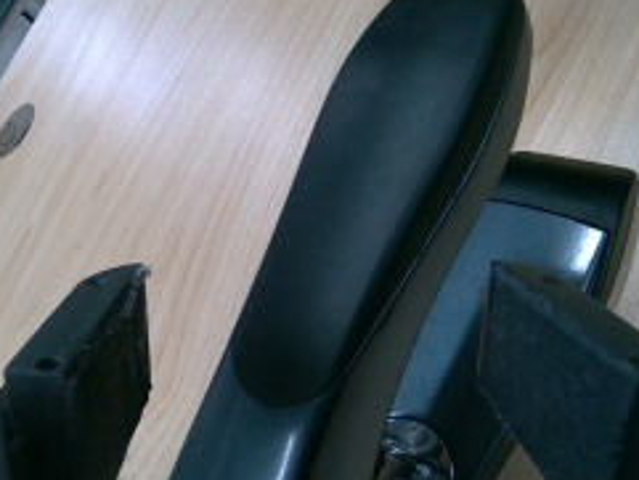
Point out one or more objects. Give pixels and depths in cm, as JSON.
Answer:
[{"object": "stapler", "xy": [372, 218], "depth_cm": 10.7}]

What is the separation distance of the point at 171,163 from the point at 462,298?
0.191 m

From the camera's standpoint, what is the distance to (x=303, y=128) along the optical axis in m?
0.271

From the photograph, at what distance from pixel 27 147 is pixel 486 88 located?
393 mm

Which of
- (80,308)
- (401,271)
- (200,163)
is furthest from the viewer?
(200,163)

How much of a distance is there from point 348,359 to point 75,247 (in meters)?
0.267

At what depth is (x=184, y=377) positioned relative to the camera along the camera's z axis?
0.243 m

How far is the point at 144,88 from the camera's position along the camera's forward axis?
35.9 cm

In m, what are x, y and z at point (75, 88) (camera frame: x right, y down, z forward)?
(-0.178, -0.110, 0.408)

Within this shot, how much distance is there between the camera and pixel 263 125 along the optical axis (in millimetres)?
286

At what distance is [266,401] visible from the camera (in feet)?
0.351

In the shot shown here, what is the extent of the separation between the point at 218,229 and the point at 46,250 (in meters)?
0.140

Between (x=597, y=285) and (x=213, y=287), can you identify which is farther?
(x=213, y=287)

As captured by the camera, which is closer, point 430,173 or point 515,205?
point 430,173

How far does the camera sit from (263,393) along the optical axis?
0.108 m

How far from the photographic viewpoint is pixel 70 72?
42.5 centimetres

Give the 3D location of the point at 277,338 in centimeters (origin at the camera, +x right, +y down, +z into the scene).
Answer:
(-0.8, 1.9, 10.9)

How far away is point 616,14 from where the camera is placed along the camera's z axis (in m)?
0.216
